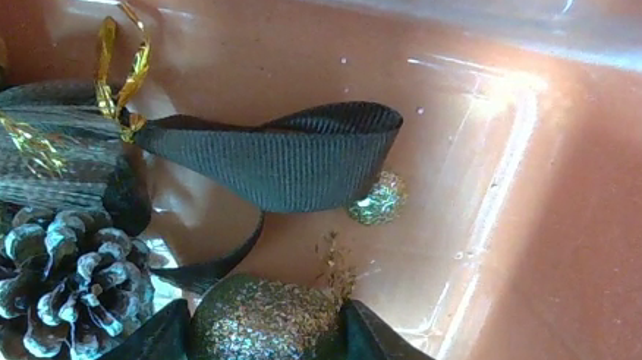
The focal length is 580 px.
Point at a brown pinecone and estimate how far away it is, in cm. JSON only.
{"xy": [60, 287], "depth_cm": 11.4}
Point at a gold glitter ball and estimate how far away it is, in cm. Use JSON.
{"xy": [378, 207], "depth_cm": 13.8}
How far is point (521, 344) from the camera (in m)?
0.166
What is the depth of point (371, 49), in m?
0.124
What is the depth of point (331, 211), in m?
0.143
